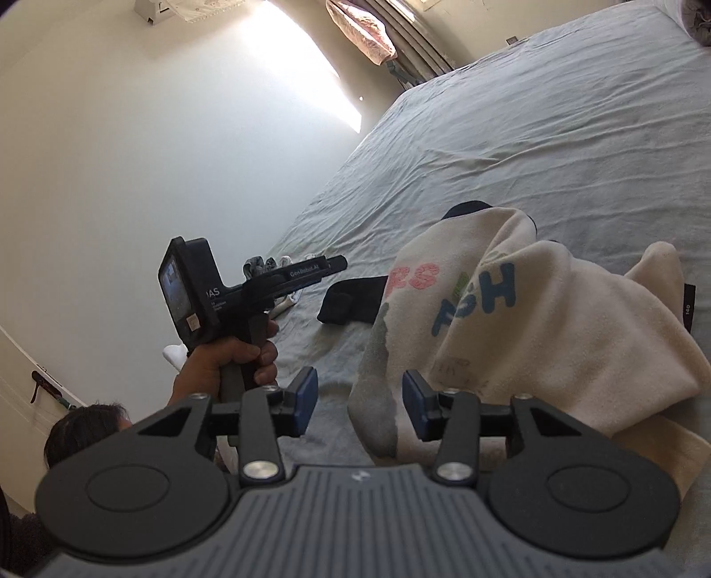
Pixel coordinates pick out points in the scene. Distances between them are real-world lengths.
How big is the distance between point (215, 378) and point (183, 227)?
1.529 metres

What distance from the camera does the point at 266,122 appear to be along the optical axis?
5.926 ft

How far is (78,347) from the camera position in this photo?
45.68 inches

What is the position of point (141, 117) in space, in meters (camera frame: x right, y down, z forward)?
(-1.205, -0.988, 1.345)

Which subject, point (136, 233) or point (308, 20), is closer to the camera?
point (136, 233)

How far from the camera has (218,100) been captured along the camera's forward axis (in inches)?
63.58

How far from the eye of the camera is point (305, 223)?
4.030 feet

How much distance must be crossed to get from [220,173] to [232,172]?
6.9 centimetres

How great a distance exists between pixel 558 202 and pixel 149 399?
175.1cm

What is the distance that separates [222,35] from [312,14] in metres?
0.822

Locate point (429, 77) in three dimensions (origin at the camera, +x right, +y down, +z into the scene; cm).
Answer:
(56.5, -172.5, 216.8)

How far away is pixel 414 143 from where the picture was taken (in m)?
0.941

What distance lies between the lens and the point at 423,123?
3.389 feet

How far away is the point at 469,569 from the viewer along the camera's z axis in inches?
1.30

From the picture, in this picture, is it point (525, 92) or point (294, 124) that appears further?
point (294, 124)

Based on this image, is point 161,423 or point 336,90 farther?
point 336,90

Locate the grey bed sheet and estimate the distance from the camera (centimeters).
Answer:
[555,133], 43.1 centimeters

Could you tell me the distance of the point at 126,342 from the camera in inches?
51.68

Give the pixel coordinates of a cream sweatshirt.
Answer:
[533,320]
